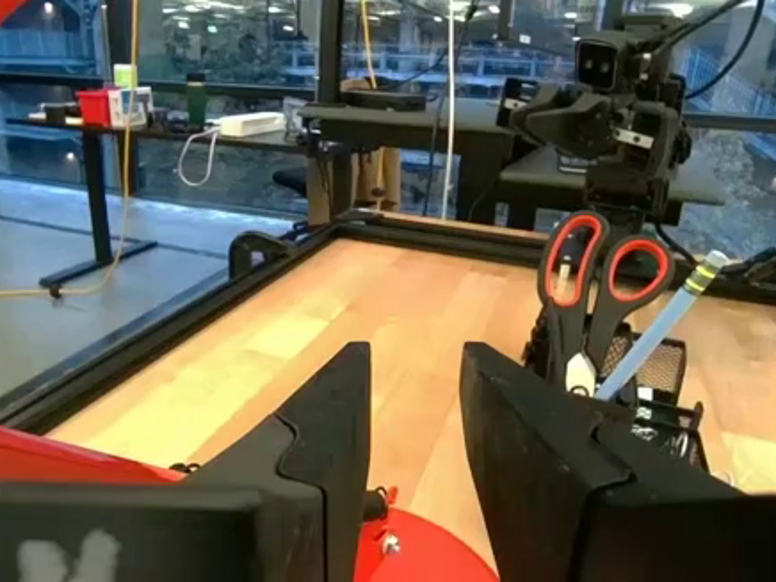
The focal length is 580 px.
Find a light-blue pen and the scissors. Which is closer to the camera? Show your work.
Light-blue pen: pixel (709, 267), depth ≈ 23.3 cm
Scissors: pixel (582, 344), depth ≈ 34.5 cm
Comparison: 23.3 < 34.5
Closer to the camera: light-blue pen
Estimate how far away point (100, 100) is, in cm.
230.5
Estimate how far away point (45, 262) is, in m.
2.989
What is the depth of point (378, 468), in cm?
36.0
